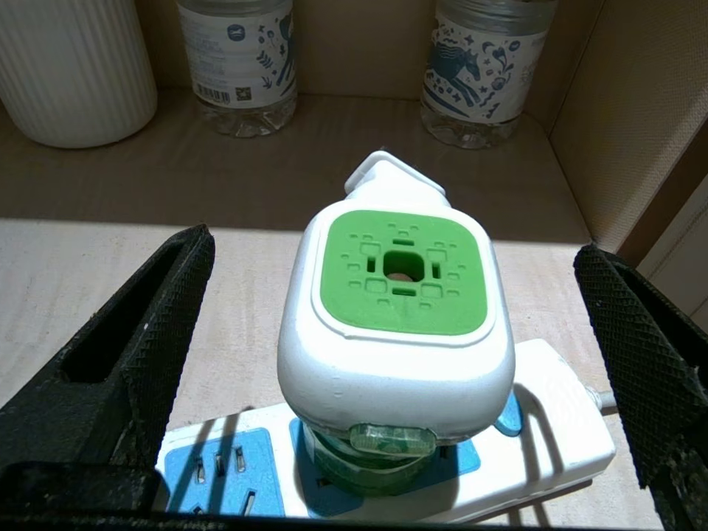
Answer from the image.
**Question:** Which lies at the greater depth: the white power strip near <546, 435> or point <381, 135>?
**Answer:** point <381, 135>

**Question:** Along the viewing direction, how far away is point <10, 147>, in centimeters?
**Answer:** 32 centimeters

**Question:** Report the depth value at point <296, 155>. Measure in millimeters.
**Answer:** 320 millimeters

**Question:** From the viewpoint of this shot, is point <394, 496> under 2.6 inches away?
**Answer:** no

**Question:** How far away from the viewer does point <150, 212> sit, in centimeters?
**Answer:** 28 centimeters

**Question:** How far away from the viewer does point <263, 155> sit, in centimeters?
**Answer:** 32 centimeters

